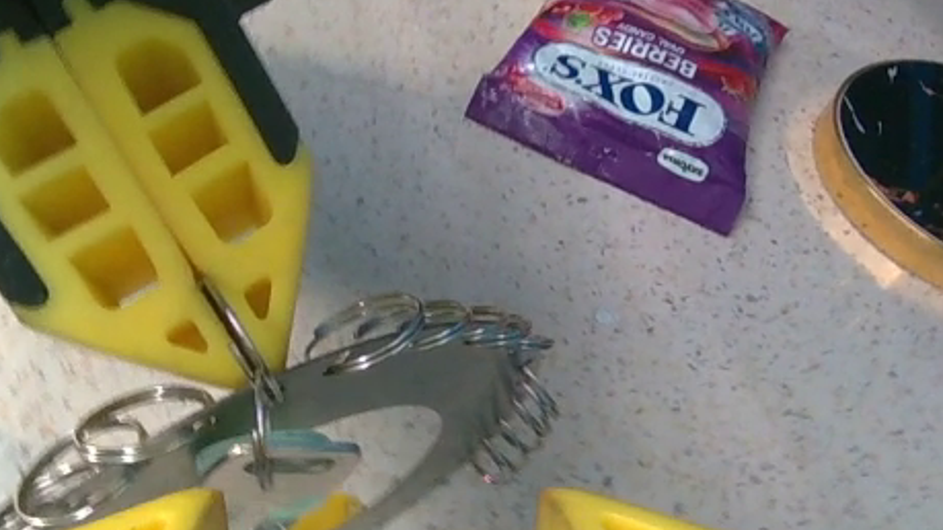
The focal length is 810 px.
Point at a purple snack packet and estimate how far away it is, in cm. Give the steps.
Location: (629, 81)
Endpoints: (529, 28), (749, 126)
Size in the image = sqrt((749 - 529)**2 + (126 - 28)**2) = 241 px
True size ~ 11.8 cm
Distance = focal length * true size / size in the image = 810 * 11.8 / 241 = 39.7 cm
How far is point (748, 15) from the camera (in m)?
0.439
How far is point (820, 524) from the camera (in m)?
0.292
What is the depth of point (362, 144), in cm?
38.5
